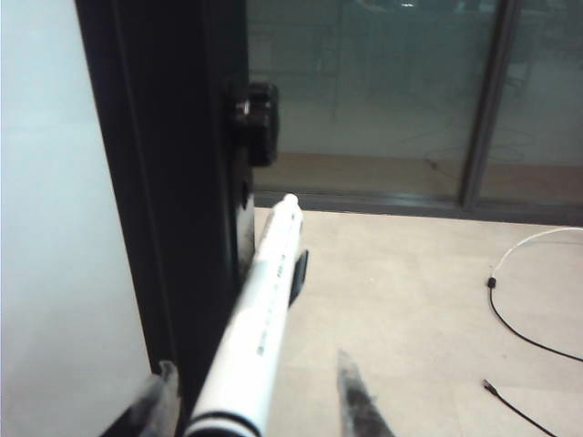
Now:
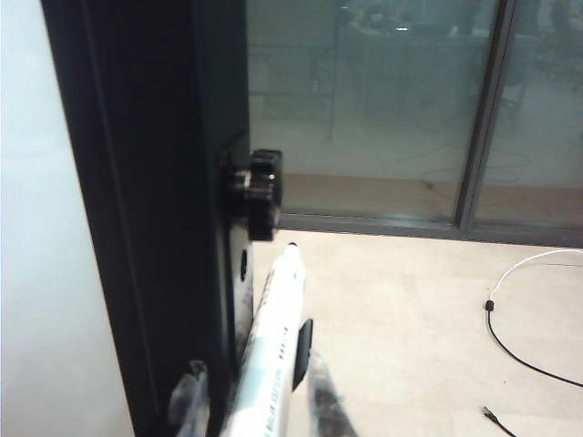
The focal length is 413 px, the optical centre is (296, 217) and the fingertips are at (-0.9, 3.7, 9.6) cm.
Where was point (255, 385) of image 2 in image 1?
[255, 293]
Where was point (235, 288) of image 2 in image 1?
[238, 216]
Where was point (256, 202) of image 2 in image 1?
[254, 128]
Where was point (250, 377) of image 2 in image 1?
[250, 288]
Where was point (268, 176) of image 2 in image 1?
[265, 104]
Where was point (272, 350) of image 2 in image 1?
[271, 270]
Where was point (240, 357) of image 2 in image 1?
[243, 277]
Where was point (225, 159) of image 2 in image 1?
[226, 86]
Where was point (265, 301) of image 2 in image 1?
[265, 235]
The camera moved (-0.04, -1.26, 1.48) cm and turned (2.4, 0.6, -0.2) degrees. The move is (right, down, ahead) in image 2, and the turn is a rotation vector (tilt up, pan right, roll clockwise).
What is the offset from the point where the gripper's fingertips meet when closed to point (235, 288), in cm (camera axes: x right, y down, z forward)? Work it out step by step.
Match in image 1: (238, 216)
Lens distortion: small
With the camera's turn undone = (238, 216) rotated by (-2.4, -0.6, 0.2) degrees = (234, 233)
Disparity in y = 233 - 288 = -55 px
Pixels from centre = 233 - 217 = 16 px
Depth = (focal length · move down - pixels from centre · move ahead) / disparity = (413 · (-1.26) - 16 · 1.48) / (-55) = (-520.38 - 23.68) / (-55) = -544.06 / (-55) = 9.9 cm
Right of the camera = (x - centre x) · depth / focal length = (235 - 296) · 9.9 / 413 = -1.5 cm
Down from the camera = (y - centre y) · depth / focal length = (288 - 217) · 9.9 / 413 = 1.7 cm
Offset = (right, down, depth) - fingertips = (-1.5, 1.7, 9.9) - (-0.9, 3.7, 9.6) = (-0.6, -2.0, 0.3) cm
Between the fingers? maybe
